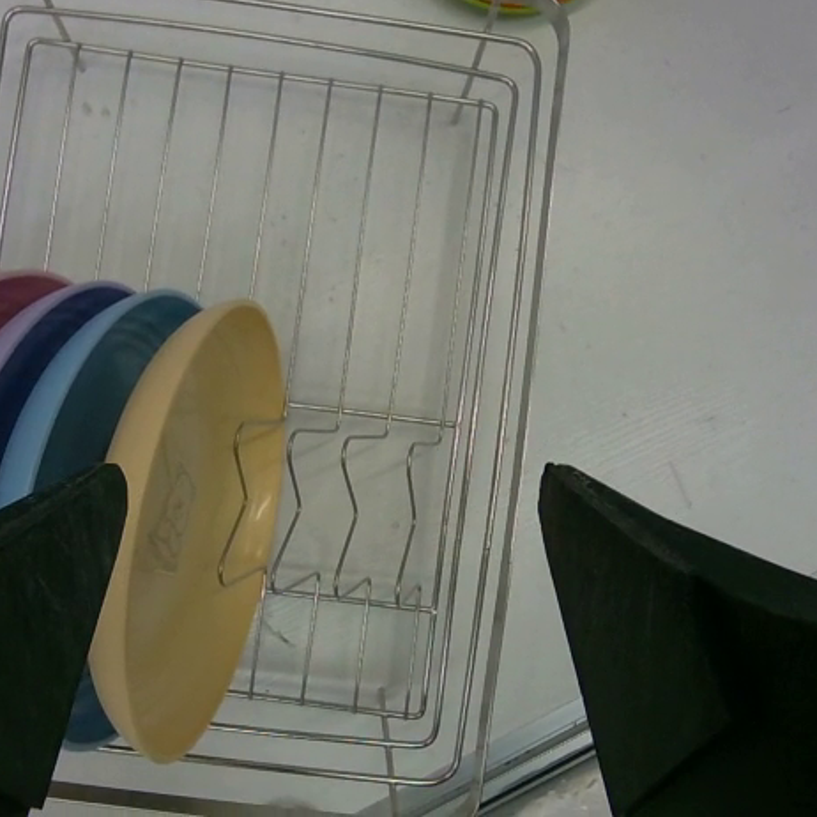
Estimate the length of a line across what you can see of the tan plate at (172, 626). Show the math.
True size ≈ 17.2 cm
Opposite edges: (168, 760), (209, 311)
Apparent size = √((209 − 168)² + (760 − 311)²) = 451 px
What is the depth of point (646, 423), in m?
0.43
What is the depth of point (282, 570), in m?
0.41
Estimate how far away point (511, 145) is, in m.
0.43
